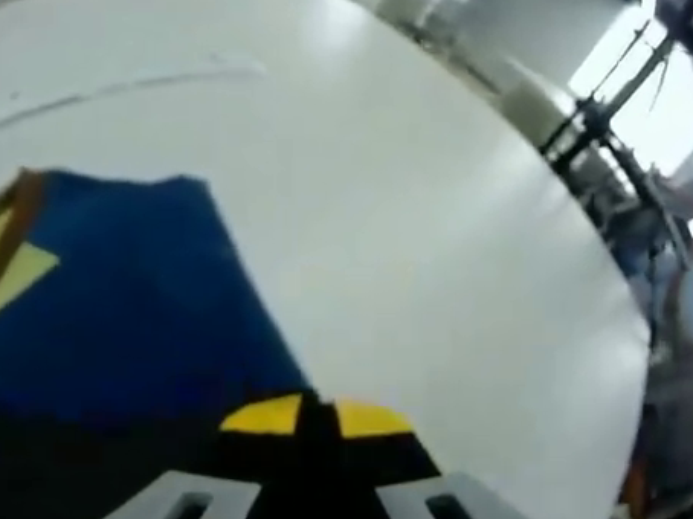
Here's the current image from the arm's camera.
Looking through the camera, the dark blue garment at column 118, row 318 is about 11.1 cm away.
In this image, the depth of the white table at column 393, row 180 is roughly 24.4 cm.
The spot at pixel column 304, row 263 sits 17.2 cm from the camera.
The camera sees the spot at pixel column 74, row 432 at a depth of 7.8 cm.
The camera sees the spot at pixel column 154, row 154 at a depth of 16.9 cm.
